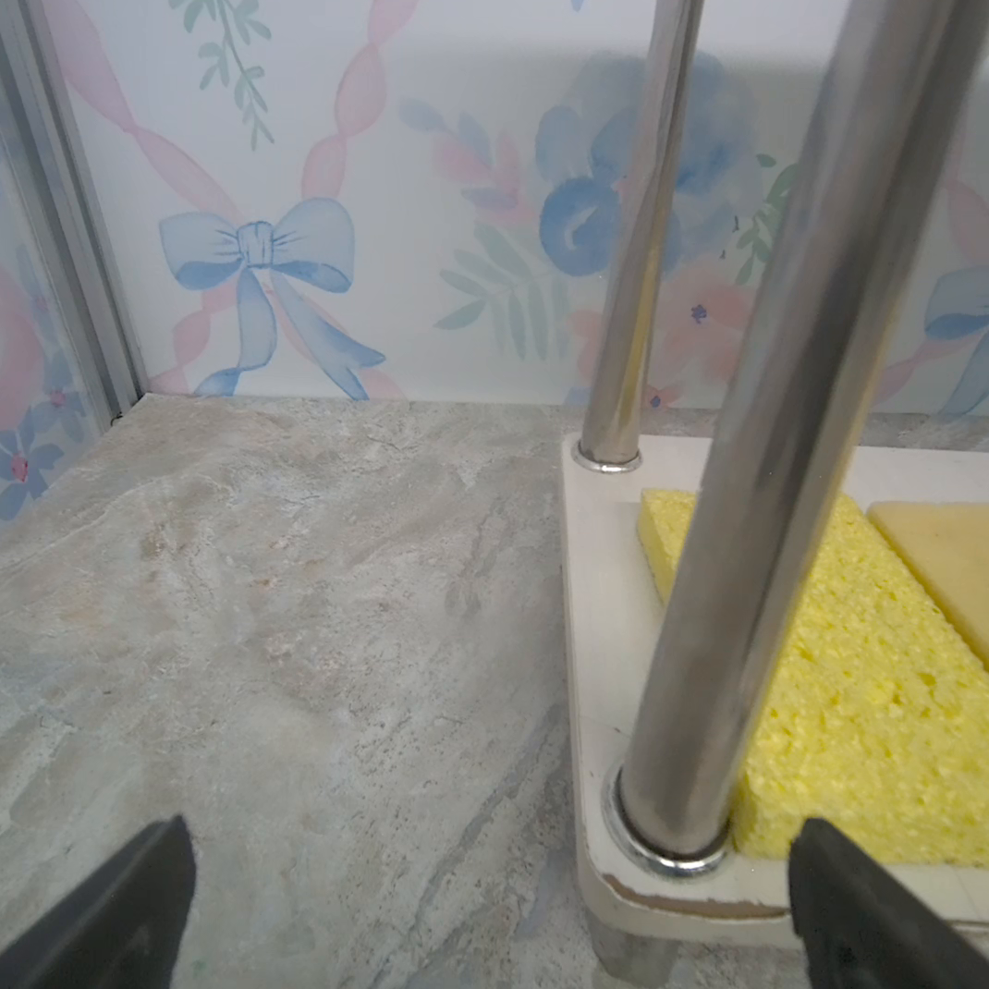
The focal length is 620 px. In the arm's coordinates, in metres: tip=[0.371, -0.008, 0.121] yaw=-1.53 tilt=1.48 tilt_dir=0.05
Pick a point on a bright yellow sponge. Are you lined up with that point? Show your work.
Bright yellow sponge: pixel (894, 746)
Where the gripper would land if lowered vertically: below the picture
Error right in the picture ~ 0.096 m
Error up in the picture ~ 0.040 m
Picture right, in the arm's axes = (cos(yaw), sin(yaw)) = (cos(-1.53), sin(-1.53)) = (0.041, -0.999)
Picture up, in the arm's axes = (-sin(yaw), cos(yaw)) = (0.999, 0.041)
Move = error right * picture right + error up * picture up = 0.096 * (0.041, -0.999) + 0.040 * (0.999, 0.041) = (0.044, -0.094) m
Target = tip + move = (0.371, -0.008) + (0.044, -0.094) = (0.415, -0.102) m
Distance to move = sqrt(0.044**2 + (-0.094)**2) = 0.104 m
Lined up (within 0.02 m)? 0.104 >= 0.02, so no
